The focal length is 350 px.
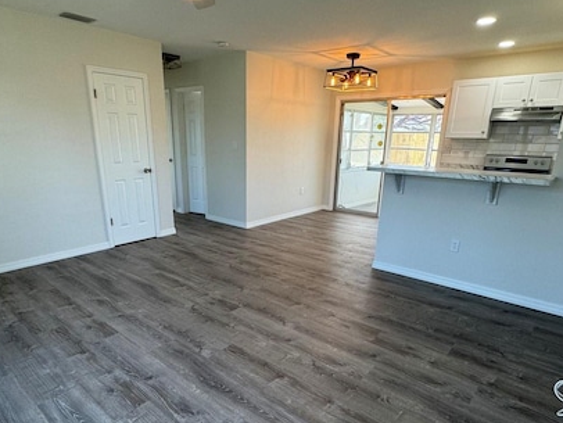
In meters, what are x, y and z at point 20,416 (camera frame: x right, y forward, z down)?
(-1.35, 1.66, 1.06)

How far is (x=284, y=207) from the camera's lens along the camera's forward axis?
6262 mm

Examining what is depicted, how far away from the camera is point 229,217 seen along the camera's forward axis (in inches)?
226

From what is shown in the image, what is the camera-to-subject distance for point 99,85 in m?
4.11

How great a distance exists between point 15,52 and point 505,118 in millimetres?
5636

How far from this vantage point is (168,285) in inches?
131

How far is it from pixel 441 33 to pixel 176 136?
169 inches

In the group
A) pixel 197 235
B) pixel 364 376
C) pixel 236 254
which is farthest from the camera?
pixel 197 235

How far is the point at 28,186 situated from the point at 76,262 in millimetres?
923

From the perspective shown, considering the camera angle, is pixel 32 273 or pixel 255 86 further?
pixel 255 86

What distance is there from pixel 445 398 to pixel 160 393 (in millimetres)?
1617

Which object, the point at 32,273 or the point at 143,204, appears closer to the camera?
the point at 32,273

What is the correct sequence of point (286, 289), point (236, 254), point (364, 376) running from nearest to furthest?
point (364, 376)
point (286, 289)
point (236, 254)

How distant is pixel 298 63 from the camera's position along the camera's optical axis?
579cm

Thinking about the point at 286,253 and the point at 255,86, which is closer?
the point at 286,253

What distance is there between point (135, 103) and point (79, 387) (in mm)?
3528

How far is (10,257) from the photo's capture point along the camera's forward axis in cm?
358

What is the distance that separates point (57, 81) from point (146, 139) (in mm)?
1116

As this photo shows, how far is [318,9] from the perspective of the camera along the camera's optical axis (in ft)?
10.9

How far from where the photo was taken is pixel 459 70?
5366 millimetres

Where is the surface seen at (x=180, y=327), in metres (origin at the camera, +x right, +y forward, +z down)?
(-0.77, 2.56, 0.89)

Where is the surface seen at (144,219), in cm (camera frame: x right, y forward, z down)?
(-188, 478, 14)

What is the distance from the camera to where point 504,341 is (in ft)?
8.24
